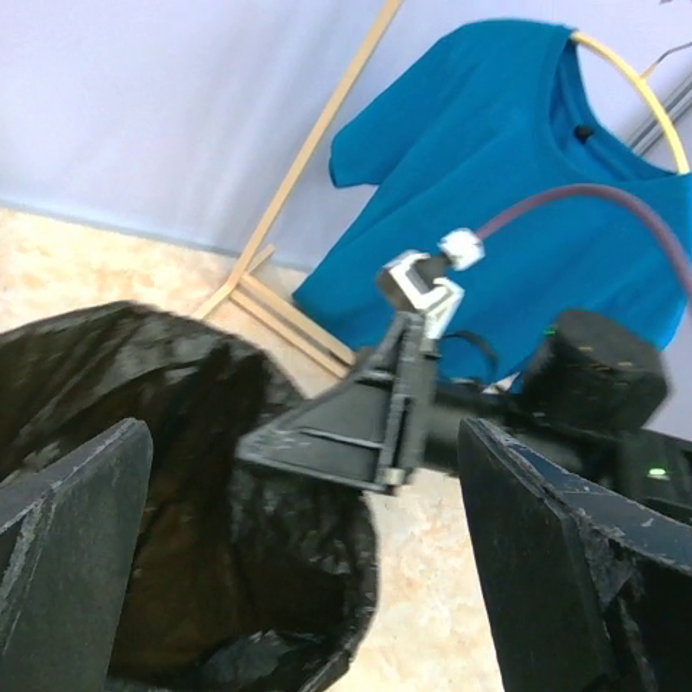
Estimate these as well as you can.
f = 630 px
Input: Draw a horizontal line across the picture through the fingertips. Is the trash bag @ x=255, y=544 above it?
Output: no
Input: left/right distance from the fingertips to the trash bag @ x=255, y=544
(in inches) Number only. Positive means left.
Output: 1.0
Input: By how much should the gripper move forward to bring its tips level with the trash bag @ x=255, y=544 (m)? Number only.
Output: 0.058
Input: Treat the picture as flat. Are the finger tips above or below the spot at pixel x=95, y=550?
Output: above
